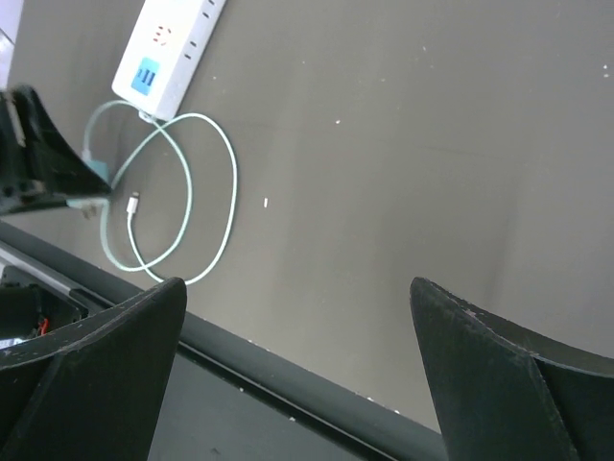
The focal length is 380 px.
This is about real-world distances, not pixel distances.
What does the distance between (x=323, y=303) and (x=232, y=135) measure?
176 millimetres

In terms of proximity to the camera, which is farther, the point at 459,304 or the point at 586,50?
the point at 586,50

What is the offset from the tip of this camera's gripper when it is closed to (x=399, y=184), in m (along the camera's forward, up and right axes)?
(0.119, 0.055, 0.070)

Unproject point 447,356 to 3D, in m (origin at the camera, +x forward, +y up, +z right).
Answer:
(0.111, -0.037, 0.042)

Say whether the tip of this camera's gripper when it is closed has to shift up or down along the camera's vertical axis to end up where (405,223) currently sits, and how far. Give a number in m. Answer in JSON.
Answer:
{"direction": "up", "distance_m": 0.027}

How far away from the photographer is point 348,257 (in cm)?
28.3

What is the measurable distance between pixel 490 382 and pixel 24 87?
40.0cm

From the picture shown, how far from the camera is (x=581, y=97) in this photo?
0.718 ft

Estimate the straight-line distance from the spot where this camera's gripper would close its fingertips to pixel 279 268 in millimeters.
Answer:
164

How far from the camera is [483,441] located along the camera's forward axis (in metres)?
0.090

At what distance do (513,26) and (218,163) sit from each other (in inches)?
9.99

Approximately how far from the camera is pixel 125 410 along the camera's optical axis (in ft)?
0.325

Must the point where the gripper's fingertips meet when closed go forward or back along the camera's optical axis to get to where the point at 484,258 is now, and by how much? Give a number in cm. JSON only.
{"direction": "forward", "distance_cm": 8.9}

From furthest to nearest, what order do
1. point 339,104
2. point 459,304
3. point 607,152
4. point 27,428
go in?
point 339,104, point 607,152, point 459,304, point 27,428

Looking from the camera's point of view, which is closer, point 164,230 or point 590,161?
point 590,161

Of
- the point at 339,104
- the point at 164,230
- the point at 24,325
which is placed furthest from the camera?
the point at 24,325

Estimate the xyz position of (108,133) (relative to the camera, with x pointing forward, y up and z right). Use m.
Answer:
(0.441, 0.119, -0.234)

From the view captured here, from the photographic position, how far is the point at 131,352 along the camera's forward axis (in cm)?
10.2

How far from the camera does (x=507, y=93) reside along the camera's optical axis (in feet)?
0.781

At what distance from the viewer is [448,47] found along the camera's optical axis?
25.9cm

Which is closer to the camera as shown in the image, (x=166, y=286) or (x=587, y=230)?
(x=166, y=286)

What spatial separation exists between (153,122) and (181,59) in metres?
0.078

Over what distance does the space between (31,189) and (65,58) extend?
0.289 m

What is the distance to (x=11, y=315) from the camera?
42.6cm

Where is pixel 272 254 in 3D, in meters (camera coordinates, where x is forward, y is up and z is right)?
(0.316, -0.018, -0.028)

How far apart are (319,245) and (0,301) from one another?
387 millimetres

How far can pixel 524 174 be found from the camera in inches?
9.07
